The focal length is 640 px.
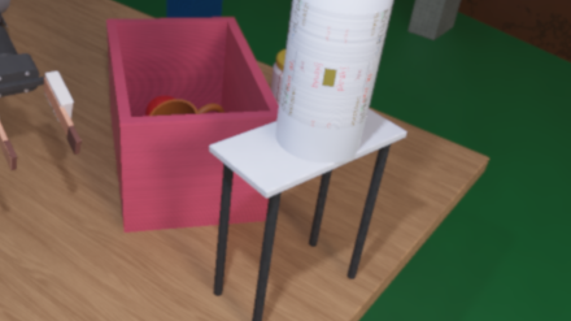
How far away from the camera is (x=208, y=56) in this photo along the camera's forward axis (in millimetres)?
1045

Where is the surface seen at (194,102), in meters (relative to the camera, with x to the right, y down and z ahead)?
(-0.156, -0.099, 1.086)

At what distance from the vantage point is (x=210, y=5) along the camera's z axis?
2.42m

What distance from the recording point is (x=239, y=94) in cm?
96.8

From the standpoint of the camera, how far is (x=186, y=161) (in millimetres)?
801

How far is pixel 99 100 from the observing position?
43.45 inches

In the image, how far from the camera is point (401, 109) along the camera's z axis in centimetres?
271.9

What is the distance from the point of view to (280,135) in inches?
25.71

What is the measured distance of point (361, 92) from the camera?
2.000 feet

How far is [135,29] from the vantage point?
0.98 m
